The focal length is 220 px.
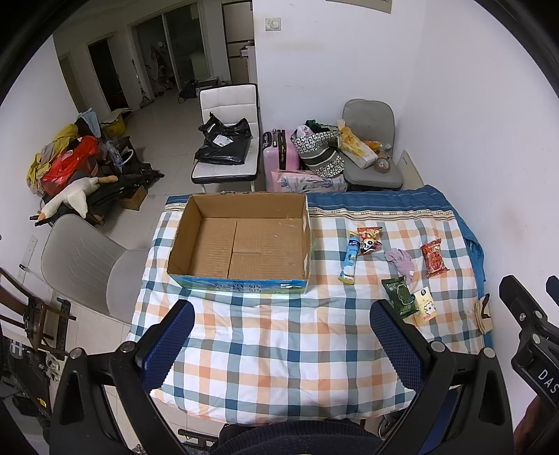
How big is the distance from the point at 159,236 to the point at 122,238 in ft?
4.463

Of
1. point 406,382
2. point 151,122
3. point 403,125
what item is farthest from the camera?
point 151,122

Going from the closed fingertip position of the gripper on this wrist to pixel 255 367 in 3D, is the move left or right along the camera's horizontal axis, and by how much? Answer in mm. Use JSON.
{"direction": "left", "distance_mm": 62}

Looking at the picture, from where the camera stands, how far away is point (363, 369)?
0.435 metres

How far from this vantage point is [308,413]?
0.379 m

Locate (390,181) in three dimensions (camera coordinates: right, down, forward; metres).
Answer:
(0.693, -0.357, 1.219)

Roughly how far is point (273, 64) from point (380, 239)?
3.955ft

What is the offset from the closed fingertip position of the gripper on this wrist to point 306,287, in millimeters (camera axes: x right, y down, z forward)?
(56, 82, 359)

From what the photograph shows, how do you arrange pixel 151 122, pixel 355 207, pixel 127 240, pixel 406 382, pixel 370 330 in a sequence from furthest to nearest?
pixel 151 122, pixel 127 240, pixel 355 207, pixel 370 330, pixel 406 382

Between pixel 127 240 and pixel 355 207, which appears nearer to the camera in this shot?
pixel 355 207

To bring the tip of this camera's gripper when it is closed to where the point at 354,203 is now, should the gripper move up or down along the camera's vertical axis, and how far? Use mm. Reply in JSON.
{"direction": "up", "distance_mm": 151}

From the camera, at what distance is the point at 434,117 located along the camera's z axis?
2.637 ft

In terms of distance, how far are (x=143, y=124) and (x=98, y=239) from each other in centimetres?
316.3

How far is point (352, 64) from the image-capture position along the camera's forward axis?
3.141 ft

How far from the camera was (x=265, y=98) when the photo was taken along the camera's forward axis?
123.7cm

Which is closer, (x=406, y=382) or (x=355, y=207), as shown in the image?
(x=406, y=382)

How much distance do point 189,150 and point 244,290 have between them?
7.317 ft

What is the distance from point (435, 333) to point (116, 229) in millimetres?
2359

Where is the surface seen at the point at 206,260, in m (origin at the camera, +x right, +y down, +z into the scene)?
(-0.222, 0.066, 0.596)

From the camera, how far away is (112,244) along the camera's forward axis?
2.954 ft

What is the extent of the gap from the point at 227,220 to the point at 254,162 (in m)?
0.760

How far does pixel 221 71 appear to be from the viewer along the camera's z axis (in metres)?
3.053

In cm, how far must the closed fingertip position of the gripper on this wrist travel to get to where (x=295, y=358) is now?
41.6

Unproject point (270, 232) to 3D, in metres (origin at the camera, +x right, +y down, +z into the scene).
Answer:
(-0.036, -0.016, 0.645)

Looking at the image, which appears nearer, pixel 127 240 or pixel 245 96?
pixel 245 96

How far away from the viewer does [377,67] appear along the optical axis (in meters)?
0.931

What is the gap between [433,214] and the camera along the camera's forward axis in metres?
0.649
